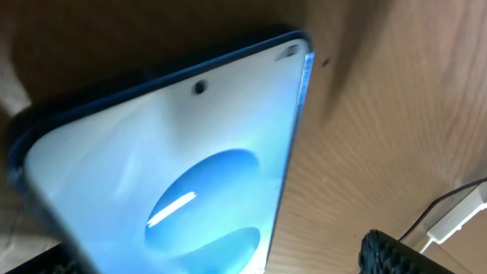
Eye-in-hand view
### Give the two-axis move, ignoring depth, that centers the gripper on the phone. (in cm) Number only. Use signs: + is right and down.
[-2.0, -3.7]

